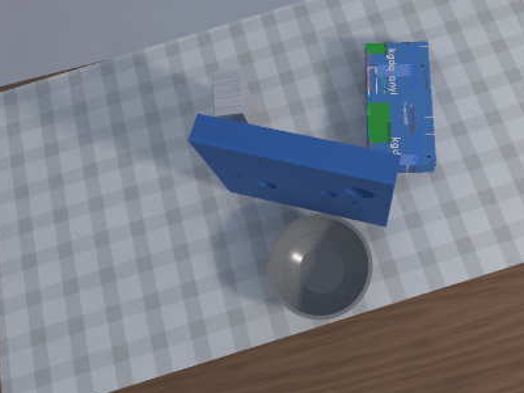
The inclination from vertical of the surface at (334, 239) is 49°.
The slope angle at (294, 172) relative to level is 90°.
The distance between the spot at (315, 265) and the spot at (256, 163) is 5in.
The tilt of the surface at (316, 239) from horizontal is 38°.
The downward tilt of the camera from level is 72°.
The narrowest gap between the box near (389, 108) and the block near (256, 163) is 1in.
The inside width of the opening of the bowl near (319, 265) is 3in.
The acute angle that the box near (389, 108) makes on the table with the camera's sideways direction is 88°.
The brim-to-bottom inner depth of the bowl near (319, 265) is 1in.
